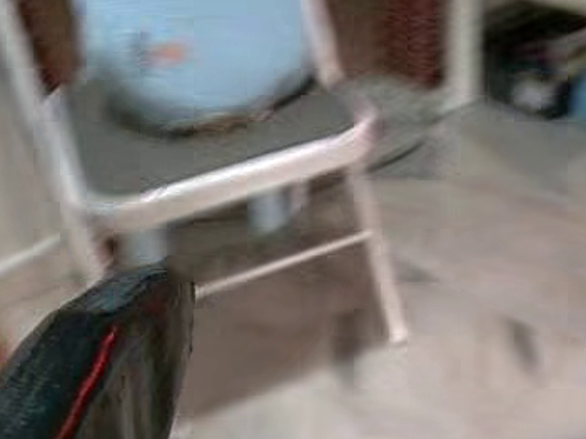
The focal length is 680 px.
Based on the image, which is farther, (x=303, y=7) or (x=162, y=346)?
(x=303, y=7)

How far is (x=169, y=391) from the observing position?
3.63 inches

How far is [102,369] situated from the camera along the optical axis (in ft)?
0.225

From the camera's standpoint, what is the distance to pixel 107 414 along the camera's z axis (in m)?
0.069

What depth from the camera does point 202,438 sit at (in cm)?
100.4

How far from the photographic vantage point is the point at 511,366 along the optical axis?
3.431 ft

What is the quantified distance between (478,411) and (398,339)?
18.2 centimetres

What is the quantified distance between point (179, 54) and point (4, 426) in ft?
2.771

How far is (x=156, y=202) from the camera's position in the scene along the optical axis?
2.643 ft

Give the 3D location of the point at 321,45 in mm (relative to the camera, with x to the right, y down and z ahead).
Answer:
(40, -241, 954)

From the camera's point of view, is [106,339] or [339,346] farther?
[339,346]

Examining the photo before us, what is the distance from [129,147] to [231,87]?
0.487 feet

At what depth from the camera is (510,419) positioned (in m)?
0.970

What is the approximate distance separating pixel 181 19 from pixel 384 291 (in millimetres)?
514

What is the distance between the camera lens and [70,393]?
65 millimetres

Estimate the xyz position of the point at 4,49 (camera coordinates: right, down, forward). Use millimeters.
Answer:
(-370, -219, 917)

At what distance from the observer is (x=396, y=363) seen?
3.527ft

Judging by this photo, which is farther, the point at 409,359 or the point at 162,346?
the point at 409,359

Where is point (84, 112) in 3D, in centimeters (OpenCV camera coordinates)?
(-28.0, -14.4, 95.0)

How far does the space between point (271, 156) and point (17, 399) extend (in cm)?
77.9
